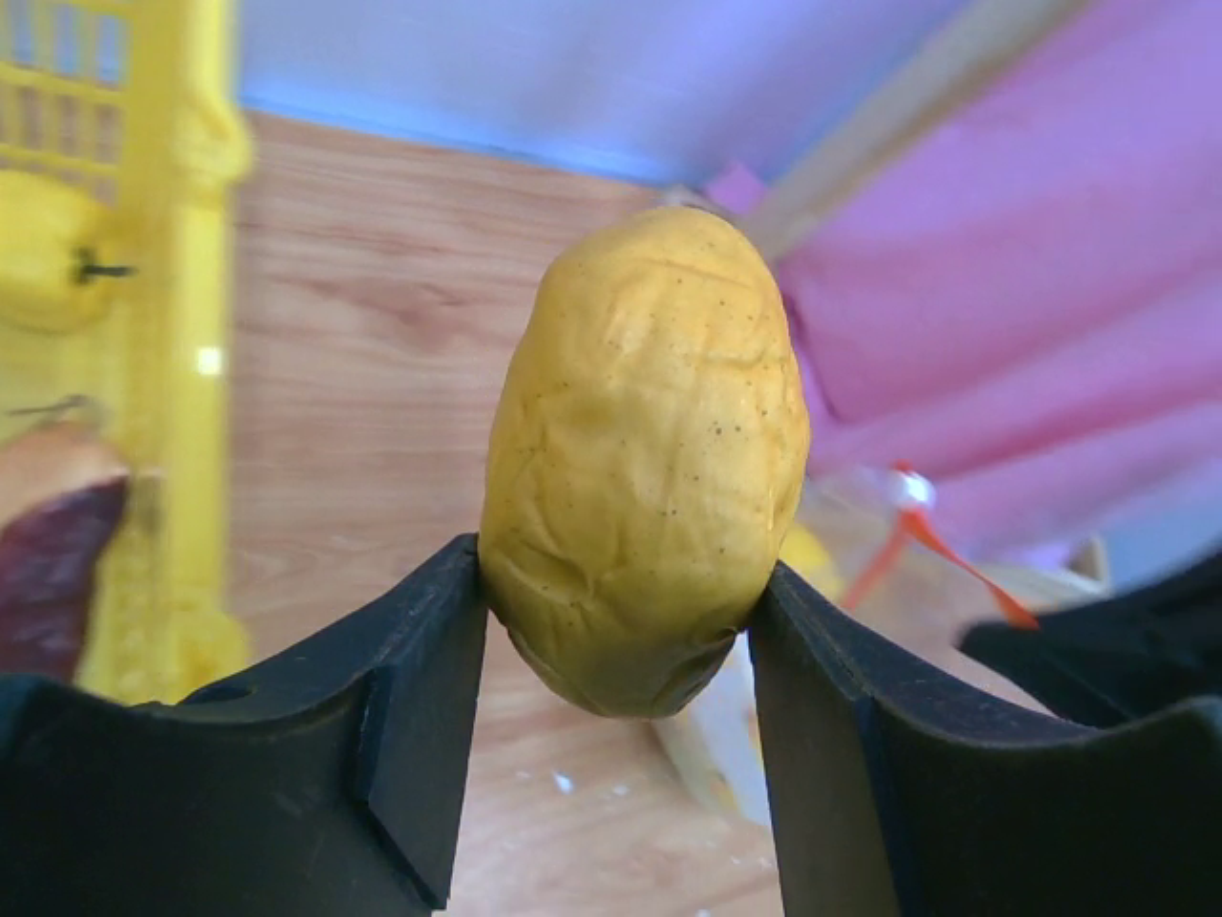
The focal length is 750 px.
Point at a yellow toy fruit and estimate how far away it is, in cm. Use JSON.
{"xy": [652, 428], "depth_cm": 11.4}
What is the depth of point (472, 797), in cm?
43.7
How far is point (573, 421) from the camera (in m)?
0.12
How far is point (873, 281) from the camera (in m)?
0.58
